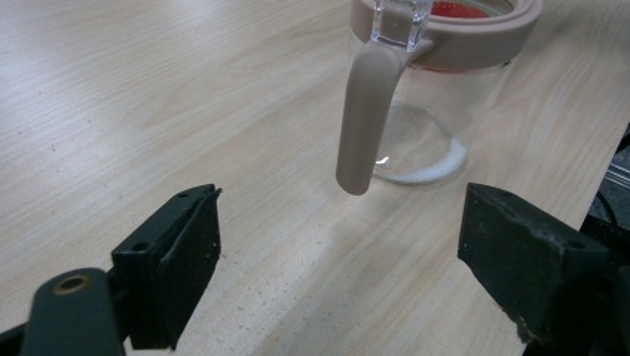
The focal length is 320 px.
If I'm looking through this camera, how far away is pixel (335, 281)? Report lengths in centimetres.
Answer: Approx. 15cm.
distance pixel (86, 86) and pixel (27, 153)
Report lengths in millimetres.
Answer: Approx. 72mm.
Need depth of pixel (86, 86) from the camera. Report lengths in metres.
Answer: Approx. 0.25m.
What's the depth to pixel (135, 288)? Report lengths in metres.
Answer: Approx. 0.07m.
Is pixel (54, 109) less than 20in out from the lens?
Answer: Yep.
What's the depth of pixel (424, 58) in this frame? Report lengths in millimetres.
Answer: Approx. 124mm.
